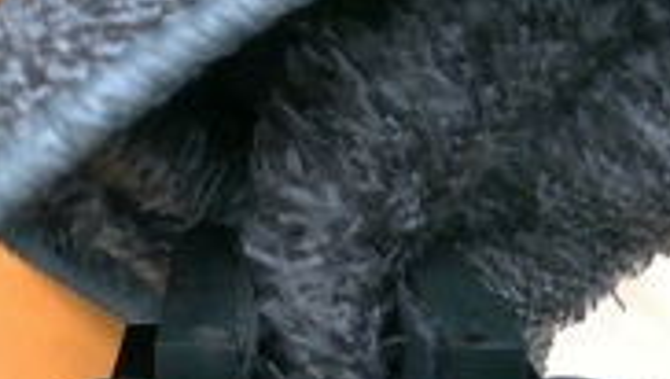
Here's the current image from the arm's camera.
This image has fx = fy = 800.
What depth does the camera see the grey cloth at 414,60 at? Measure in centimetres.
8.8 centimetres
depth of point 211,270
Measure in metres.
0.087 metres
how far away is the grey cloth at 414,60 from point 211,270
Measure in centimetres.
3.2 centimetres
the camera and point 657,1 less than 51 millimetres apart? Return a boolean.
false
